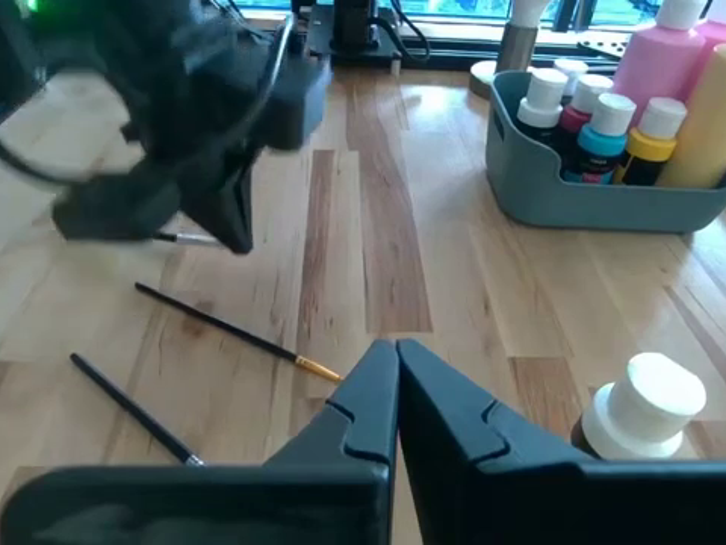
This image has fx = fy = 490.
Query: How far back from the lens is point (126, 153)?
Result: 17.9 inches.
Query: Estimate depth: point (32, 191).
Result: 15.8 inches.
Query: Give me the depth of point (723, 233).
Result: 16.6 inches.
